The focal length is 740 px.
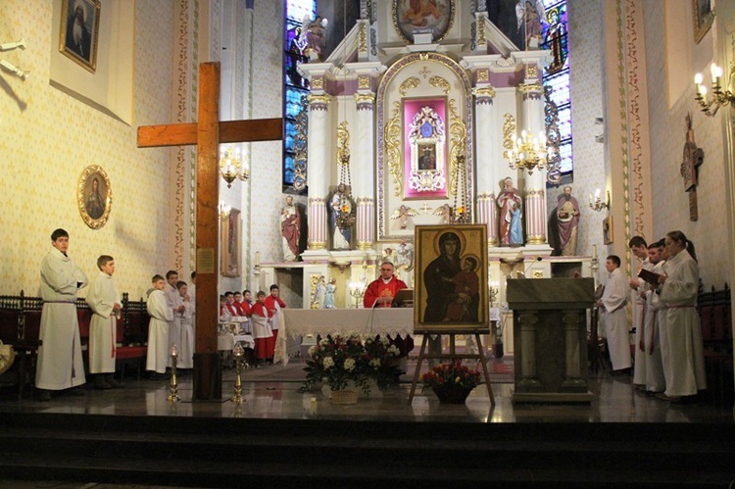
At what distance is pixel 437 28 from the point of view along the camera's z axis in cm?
2014

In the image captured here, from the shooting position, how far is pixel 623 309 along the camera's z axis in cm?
1099

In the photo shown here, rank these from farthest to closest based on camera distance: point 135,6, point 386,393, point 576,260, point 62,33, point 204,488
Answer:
point 576,260, point 135,6, point 62,33, point 386,393, point 204,488

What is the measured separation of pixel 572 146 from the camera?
19.8 meters

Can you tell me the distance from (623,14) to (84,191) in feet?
31.6

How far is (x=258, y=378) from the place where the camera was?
10.9 metres

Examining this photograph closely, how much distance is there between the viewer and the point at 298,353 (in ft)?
54.9

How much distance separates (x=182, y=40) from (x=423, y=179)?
24.9 ft

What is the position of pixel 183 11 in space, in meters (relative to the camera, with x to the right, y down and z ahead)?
(-3.63, -4.60, 14.62)

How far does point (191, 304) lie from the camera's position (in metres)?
12.4

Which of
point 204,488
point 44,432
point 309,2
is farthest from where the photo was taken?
point 309,2

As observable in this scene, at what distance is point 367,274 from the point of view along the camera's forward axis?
1911cm

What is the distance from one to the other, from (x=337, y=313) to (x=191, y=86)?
7236 millimetres

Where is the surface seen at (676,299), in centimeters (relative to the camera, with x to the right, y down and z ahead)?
(307, 54, 735)

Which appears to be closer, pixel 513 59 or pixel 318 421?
pixel 318 421

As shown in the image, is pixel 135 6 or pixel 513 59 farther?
pixel 513 59

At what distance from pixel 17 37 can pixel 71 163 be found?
2.10 metres

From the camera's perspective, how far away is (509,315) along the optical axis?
54.4 feet

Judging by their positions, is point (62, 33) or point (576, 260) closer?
point (62, 33)

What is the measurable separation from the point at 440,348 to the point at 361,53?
42.5 ft

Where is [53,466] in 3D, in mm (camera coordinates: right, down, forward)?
(-2418, 1713, 5707)

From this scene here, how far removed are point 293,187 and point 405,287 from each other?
11127mm

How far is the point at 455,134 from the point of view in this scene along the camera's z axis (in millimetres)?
19703
